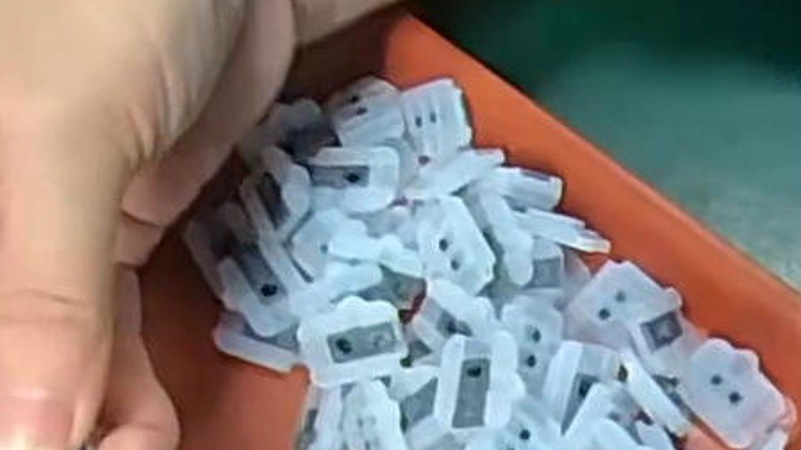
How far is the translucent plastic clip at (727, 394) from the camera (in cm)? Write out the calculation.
Endpoints: (695, 346), (764, 439)
Physical size ≈ 2.4 cm
Apparent size = √((764 - 695)² + (439 - 346)²) = 116 px
Focal length ≈ 1210 px
Distance = focal length × physical size / apparent size = 1210 × 2.4 / 116 = 25.0 cm
